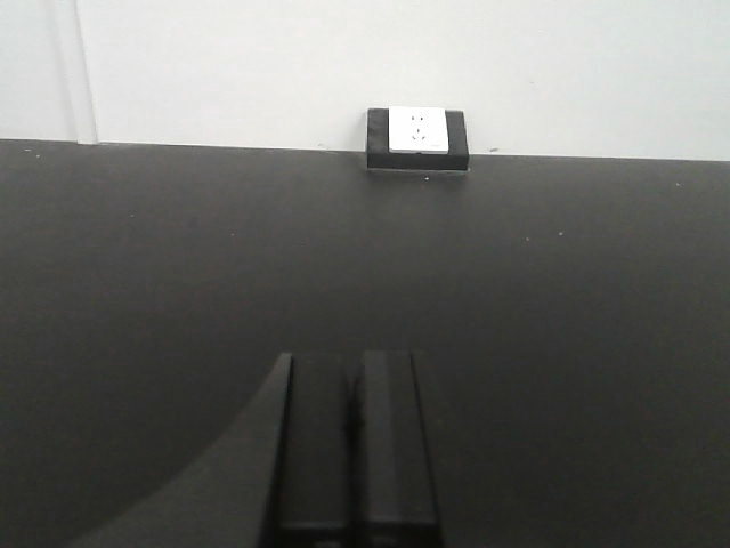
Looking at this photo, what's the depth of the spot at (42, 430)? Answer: Approx. 33.7 cm.
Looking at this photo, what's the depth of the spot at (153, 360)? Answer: Approx. 40.1 cm.
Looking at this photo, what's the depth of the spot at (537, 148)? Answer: Approx. 89.9 cm.
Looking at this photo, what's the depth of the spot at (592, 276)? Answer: Approx. 53.7 cm.
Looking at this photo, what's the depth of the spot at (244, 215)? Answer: Approx. 64.4 cm.
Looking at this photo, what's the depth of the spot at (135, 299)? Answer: Approx. 47.3 cm.
